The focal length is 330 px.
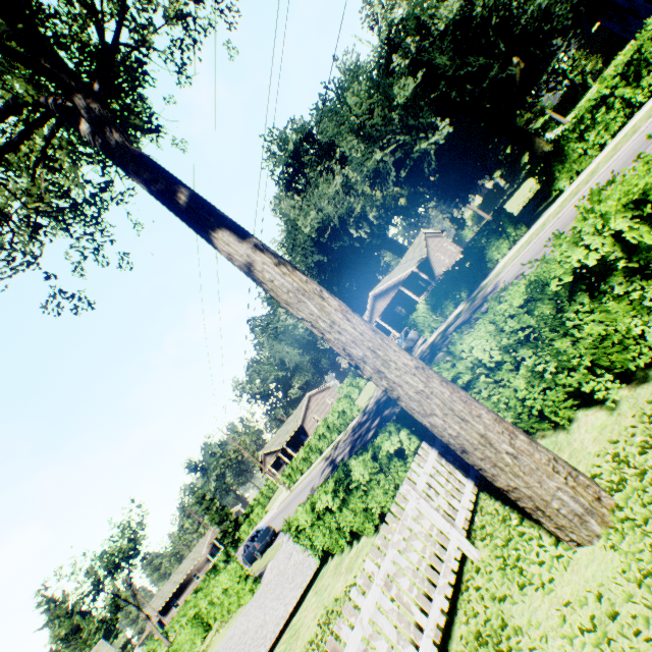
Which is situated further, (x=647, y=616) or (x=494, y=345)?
(x=494, y=345)

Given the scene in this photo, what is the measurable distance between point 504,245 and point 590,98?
7.44m

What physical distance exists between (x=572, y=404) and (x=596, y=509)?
2346 millimetres

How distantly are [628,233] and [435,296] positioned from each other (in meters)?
19.8

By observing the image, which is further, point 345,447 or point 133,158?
point 345,447

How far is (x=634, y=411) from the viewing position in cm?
439

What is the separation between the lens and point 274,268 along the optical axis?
4.57 meters

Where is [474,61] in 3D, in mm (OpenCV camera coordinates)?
(6589, -11752, 14492)

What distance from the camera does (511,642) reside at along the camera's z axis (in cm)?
367

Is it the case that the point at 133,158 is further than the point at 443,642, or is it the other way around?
the point at 133,158

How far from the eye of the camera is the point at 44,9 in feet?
31.7

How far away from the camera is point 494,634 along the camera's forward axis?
12.7 ft

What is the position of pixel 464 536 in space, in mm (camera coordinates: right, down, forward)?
(2223, 3388, 5250)

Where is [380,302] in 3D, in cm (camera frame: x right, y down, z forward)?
(614, -270, 3675)

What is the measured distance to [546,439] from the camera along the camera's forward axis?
555cm

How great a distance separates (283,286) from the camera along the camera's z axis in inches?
178

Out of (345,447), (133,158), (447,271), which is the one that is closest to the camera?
(133,158)

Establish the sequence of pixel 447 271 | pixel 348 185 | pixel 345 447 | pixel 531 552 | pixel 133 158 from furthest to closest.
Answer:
pixel 348 185 → pixel 345 447 → pixel 447 271 → pixel 133 158 → pixel 531 552

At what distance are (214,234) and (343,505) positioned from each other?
8.11 meters

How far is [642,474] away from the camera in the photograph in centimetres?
369

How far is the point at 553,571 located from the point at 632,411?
92.3 inches

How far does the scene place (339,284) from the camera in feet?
191

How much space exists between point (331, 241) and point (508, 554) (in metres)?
51.9
